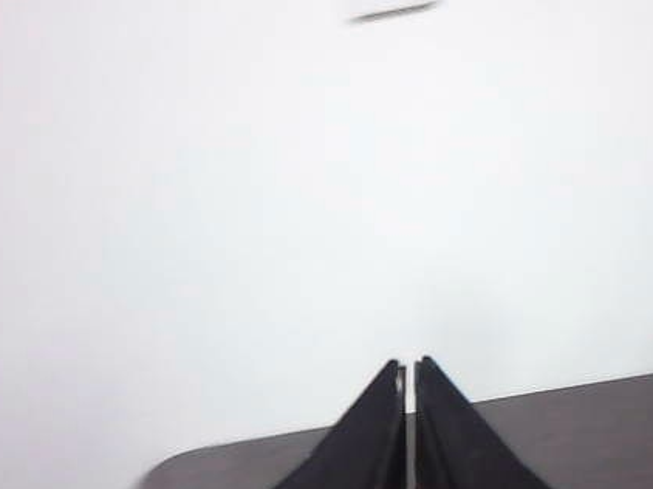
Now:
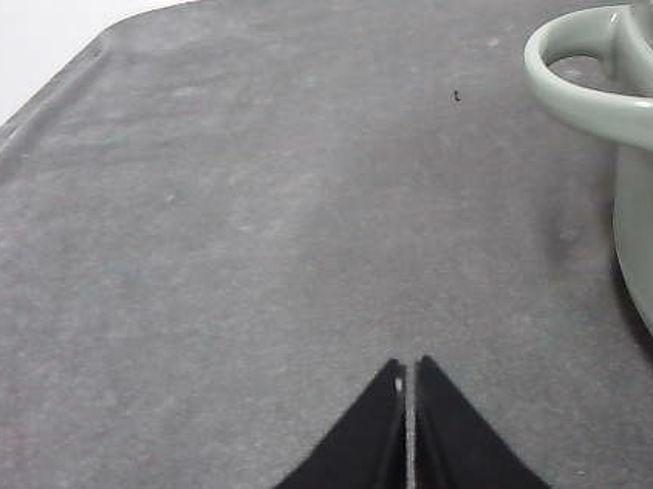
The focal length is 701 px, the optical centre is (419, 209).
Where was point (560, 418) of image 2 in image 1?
out of view
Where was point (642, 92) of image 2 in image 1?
out of view
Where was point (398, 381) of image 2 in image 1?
on the gripper
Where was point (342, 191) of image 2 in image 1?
out of view
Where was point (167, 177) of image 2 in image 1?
out of view
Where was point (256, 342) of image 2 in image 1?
out of view
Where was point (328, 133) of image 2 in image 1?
out of view
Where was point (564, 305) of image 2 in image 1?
out of view
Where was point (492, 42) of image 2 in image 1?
out of view
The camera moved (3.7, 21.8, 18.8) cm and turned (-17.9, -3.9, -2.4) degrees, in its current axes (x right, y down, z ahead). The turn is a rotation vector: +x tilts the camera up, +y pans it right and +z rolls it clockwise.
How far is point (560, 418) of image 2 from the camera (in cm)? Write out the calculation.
In image 1: out of view, so can't triangulate
Estimated depth ≈ 25.3 cm
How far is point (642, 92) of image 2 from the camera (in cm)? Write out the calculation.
In image 1: out of view, so can't triangulate
Estimated depth ≈ 19.3 cm
